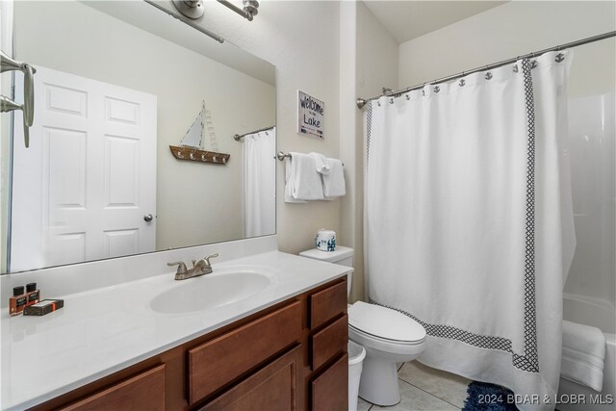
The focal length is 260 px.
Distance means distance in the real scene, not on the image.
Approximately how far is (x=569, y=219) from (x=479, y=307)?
2.14 ft

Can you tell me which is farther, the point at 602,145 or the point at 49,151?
the point at 602,145

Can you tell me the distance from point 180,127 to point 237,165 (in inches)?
11.9

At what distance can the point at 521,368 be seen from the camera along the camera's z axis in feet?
4.34

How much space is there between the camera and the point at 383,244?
1845 mm

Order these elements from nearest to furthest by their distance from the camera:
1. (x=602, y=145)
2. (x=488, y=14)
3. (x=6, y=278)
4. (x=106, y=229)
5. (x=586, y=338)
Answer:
1. (x=6, y=278)
2. (x=106, y=229)
3. (x=586, y=338)
4. (x=602, y=145)
5. (x=488, y=14)

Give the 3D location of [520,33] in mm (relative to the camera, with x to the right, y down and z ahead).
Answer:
(1612, -1309, 1955)

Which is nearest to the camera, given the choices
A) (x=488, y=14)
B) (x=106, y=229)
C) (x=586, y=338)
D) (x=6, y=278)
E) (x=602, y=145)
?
(x=6, y=278)

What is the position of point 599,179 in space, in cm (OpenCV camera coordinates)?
(193, -17, 171)

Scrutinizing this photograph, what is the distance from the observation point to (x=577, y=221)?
1771mm

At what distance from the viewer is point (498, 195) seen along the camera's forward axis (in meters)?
1.45

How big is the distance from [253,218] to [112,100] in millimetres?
750

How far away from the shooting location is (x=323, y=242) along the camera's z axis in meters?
1.62

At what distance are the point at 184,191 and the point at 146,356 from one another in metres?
0.73

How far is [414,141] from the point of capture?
1.72 meters

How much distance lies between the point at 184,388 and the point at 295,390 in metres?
0.39

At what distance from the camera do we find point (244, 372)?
688mm

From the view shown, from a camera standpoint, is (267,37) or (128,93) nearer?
(128,93)

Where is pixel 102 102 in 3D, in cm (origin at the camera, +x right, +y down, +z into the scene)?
(-70, -35, 87)

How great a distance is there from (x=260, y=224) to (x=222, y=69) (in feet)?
2.57

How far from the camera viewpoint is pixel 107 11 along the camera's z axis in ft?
2.90

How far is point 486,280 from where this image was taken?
150cm

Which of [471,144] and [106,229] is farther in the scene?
[471,144]
